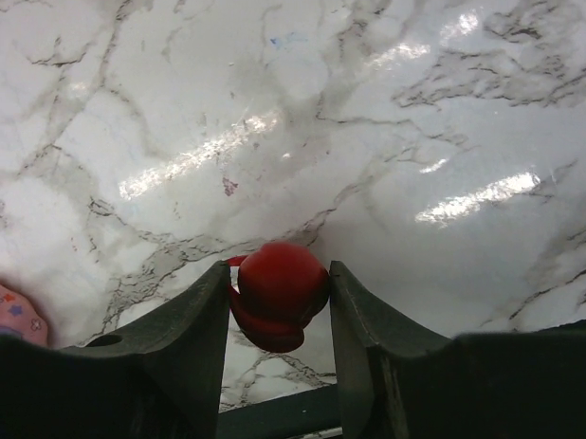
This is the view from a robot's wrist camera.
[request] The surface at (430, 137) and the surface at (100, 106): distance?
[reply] 14.8 cm
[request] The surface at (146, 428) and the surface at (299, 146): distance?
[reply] 12.0 cm
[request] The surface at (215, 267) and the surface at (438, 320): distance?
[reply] 10.2 cm
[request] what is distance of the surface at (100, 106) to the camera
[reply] 17.3 cm
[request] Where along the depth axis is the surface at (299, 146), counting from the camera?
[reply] 16.1 cm
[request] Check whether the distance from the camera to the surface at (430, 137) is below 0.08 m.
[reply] no
